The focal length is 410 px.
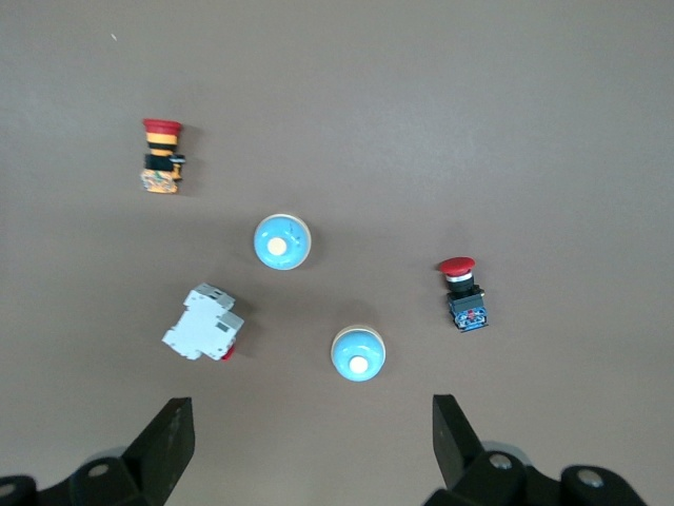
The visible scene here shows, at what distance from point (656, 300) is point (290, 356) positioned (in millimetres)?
435

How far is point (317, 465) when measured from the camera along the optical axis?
20.65 inches

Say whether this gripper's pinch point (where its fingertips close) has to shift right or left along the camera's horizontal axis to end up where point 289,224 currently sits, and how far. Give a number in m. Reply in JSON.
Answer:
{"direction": "left", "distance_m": 0.043}

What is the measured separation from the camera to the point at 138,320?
1.628 ft

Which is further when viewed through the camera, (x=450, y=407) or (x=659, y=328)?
(x=659, y=328)

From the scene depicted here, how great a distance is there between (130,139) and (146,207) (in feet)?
0.25

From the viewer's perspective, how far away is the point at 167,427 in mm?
127

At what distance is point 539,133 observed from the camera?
0.44 meters

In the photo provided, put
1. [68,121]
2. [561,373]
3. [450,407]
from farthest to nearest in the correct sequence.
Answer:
[561,373]
[68,121]
[450,407]

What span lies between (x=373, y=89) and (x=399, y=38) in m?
0.06

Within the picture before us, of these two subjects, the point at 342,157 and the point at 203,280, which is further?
the point at 203,280

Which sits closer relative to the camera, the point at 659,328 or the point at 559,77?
the point at 559,77

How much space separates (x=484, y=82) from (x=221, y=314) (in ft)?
1.25

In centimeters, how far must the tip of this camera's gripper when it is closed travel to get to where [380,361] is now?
31.2

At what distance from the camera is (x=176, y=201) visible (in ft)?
1.54

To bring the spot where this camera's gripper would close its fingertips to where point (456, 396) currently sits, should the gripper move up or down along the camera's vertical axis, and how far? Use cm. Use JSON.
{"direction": "down", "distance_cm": 11.5}

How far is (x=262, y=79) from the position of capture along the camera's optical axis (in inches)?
17.34

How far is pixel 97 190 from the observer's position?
1.537 feet

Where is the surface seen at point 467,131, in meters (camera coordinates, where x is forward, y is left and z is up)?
(0.442, -0.139, 0.134)

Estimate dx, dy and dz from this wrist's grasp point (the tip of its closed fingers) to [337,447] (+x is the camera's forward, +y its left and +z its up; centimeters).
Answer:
(35.5, -0.9, -18.7)

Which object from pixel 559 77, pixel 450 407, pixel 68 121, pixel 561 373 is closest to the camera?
pixel 450 407

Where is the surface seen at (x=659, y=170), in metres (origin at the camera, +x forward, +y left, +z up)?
(0.441, -0.350, 0.092)

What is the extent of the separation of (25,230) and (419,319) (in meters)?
0.48

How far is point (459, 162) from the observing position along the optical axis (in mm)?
448

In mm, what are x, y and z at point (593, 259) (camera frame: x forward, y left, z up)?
(462, -290, -6)

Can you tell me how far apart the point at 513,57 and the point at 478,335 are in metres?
0.31

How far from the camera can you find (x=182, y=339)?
46.1 centimetres
